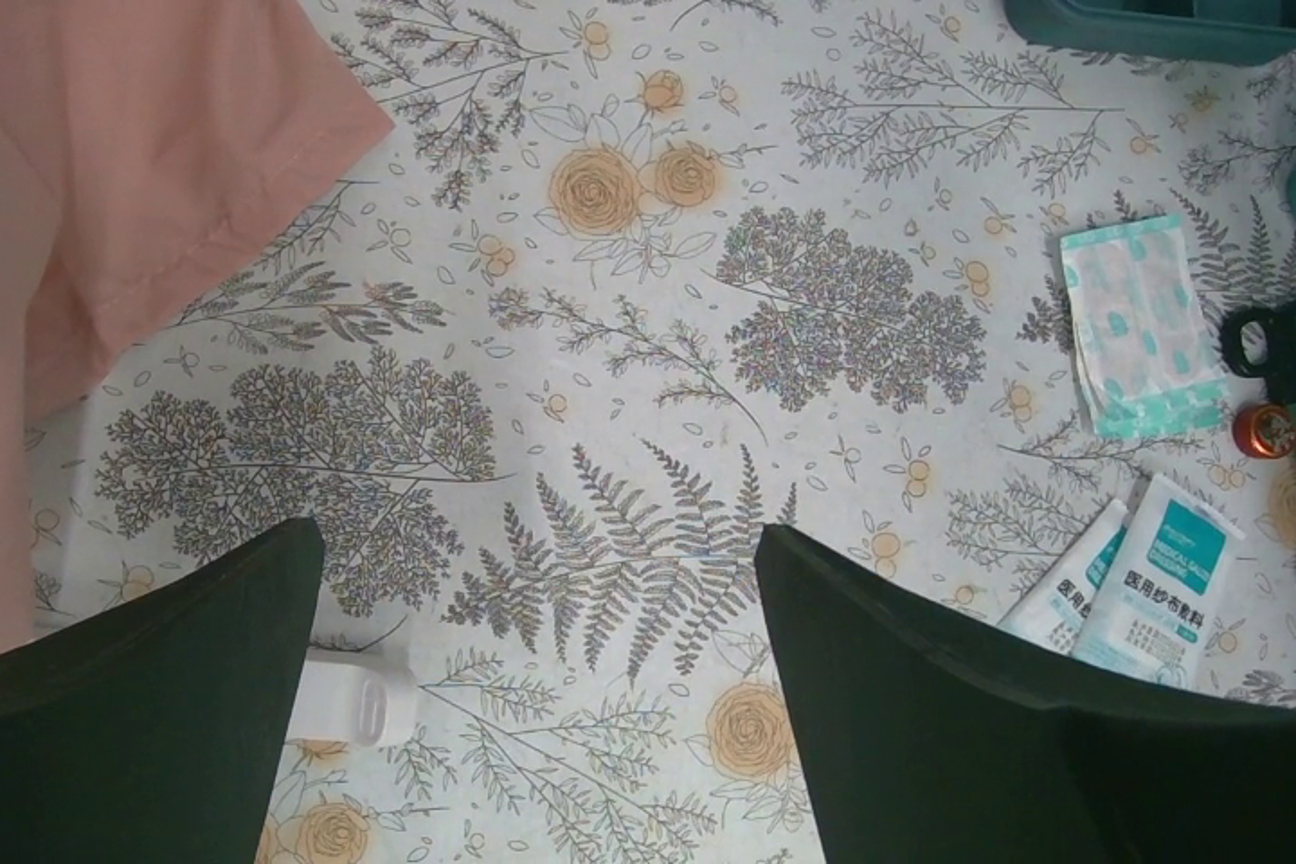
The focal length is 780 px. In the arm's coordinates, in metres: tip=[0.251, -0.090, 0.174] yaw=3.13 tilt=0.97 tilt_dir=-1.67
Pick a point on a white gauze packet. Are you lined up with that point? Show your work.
White gauze packet: pixel (1161, 594)
Spot straight below the gripper: (496, 522)
Error right in the picture ≈ 0.296 m
Error up in the picture ≈ -0.034 m
Picture right, in the arm's axes = (cos(yaw), sin(yaw)) = (cos(3.13), sin(3.13)) = (-1.000, 0.012)
Picture up, in the arm's axes = (-sin(yaw), cos(yaw)) = (-0.012, -1.000)
Move = error right × picture right + error up × picture up = 0.296 × (-1.000, 0.012) + (-0.034) × (-0.012, -1.000) = (-0.296, 0.038) m
Goal = tip + move = (0.251, -0.090) + (-0.296, 0.038) = (-0.045, -0.052) m
Distance to move = √((-0.296)² + 0.038²) = 0.298 m
Lined up (within 0.02 m)? 0.298 ≥ 0.02, so no
